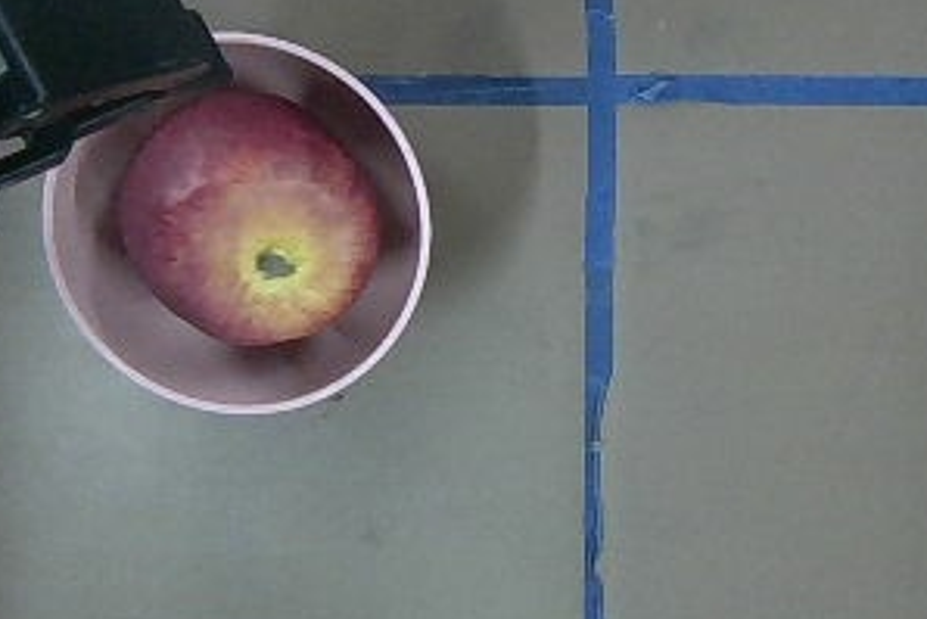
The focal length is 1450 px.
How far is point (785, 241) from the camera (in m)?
0.506
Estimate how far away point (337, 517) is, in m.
0.523
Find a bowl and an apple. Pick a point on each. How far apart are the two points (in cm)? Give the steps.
Bowl: at (209, 374), depth ≈ 47.3 cm
Apple: at (244, 206), depth ≈ 44.5 cm
Difference in the image plane ≈ 5.8 cm
Depth difference = 47.3 - 44.5 = 2.8 cm
Distance = √(difference in the image plane² + depth difference²) = √(5.8² + 2.8²) = 6.4 cm
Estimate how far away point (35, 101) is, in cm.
31.5
